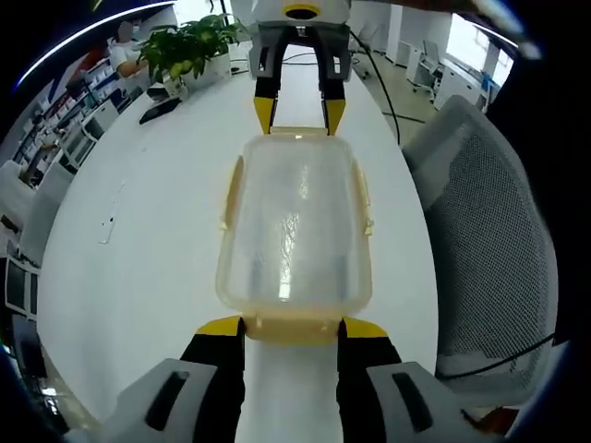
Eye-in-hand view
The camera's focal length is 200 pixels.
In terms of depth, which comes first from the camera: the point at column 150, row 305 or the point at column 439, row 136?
point at column 150, row 305
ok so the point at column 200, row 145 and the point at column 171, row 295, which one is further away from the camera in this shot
point at column 200, row 145
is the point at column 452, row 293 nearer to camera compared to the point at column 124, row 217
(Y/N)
Y.
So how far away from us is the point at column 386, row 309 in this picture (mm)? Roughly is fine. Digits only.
198
